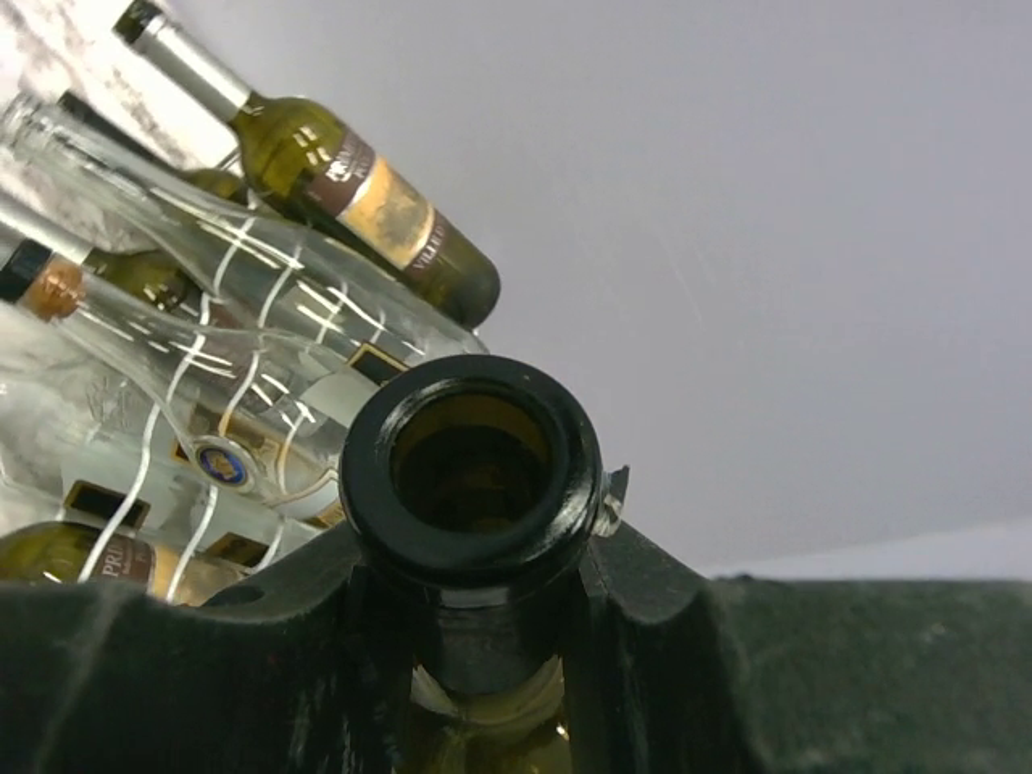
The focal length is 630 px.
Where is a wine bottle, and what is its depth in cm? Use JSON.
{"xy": [307, 162], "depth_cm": 38.8}
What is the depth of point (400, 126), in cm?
52.8
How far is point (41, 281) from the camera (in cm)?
25.2
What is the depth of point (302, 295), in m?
0.363
